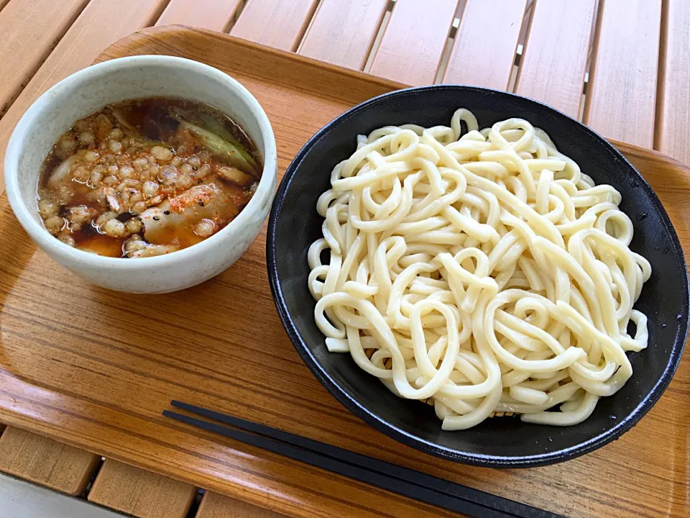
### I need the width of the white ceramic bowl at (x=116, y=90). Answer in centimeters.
approximately 13.0cm

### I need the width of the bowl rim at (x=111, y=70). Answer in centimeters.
approximately 13.0cm

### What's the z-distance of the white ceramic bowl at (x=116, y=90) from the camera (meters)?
approximately 0.400m

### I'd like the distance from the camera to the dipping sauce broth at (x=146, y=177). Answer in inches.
approximately 15.4in

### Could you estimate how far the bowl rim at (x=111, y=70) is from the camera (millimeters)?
approximately 390mm

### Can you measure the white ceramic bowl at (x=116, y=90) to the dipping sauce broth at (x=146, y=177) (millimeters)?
approximately 50mm

